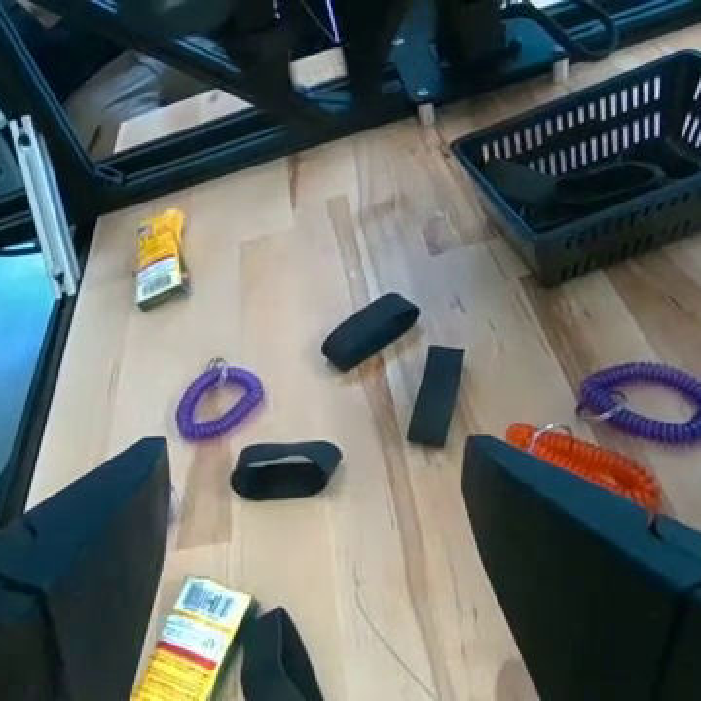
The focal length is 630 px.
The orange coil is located twenty-two centimetres from the end effector's fingertips.
